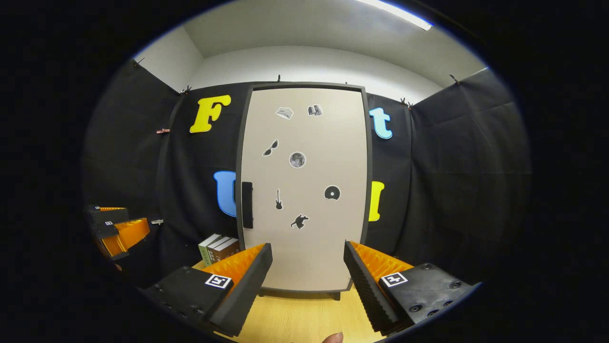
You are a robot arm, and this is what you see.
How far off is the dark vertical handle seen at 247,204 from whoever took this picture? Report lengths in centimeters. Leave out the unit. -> 37.0
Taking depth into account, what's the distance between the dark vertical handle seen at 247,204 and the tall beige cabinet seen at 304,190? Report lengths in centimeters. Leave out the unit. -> 15.5
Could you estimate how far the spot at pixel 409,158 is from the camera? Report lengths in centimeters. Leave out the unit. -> 98.6
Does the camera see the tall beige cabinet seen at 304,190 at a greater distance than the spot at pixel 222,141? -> no
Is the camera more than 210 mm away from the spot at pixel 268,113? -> yes
